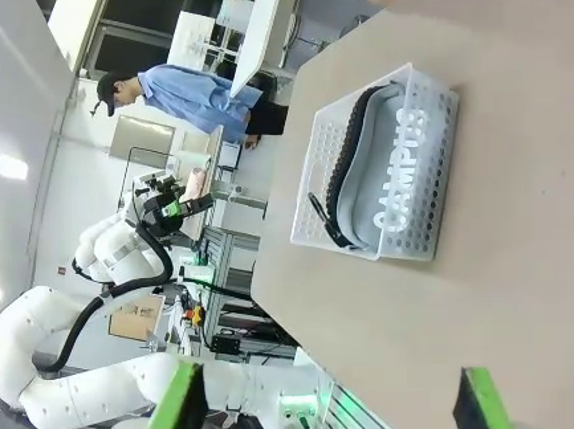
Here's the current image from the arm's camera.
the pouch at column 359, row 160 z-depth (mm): 523
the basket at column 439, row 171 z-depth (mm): 499
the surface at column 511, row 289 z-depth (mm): 379
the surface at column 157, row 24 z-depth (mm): 5927
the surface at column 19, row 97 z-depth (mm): 3803
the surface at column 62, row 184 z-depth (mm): 5566
